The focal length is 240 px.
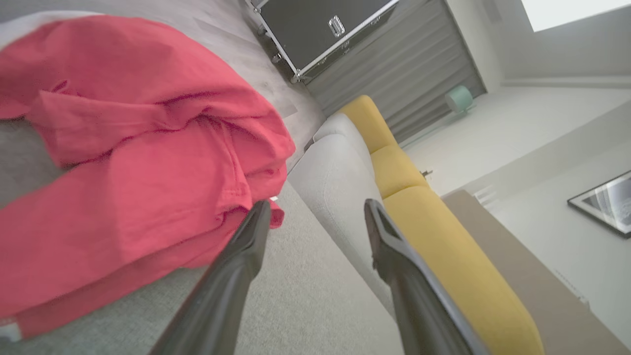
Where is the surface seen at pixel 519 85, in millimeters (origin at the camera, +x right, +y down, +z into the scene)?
(2446, -1243, 2806)

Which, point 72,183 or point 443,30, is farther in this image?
point 443,30

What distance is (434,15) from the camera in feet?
9.604

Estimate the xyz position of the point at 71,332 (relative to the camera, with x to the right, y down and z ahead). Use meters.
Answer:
(-0.120, 0.071, 0.110)

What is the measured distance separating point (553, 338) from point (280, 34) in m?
2.726

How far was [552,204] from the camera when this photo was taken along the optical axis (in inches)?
60.66

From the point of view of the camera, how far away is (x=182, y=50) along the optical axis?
15.0 cm

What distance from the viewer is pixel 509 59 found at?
111.62 inches

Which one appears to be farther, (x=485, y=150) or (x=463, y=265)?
(x=485, y=150)

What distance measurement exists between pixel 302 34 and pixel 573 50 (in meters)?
2.480

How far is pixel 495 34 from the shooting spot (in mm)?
2811

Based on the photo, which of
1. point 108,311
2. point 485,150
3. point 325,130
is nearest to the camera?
point 108,311

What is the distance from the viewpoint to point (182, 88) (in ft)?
0.469

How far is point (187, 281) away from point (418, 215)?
53.00 inches

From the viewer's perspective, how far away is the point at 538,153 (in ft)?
5.522

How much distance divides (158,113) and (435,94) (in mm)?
3786

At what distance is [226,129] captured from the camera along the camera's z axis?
0.170m
